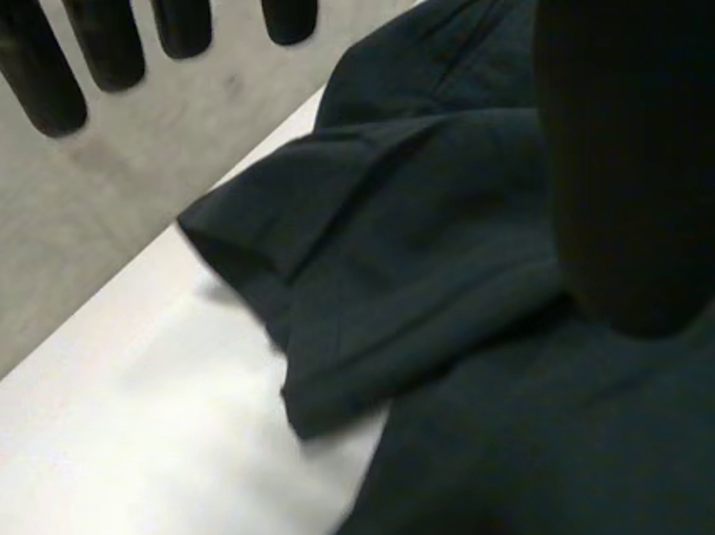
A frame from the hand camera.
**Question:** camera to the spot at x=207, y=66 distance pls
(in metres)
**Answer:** 0.718 metres

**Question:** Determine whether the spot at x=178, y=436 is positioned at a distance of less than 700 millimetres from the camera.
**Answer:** Yes

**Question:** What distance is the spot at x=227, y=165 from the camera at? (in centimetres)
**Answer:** 74.1 centimetres

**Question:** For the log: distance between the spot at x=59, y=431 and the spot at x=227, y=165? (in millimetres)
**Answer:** 383 millimetres

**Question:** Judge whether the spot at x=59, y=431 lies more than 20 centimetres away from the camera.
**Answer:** Yes

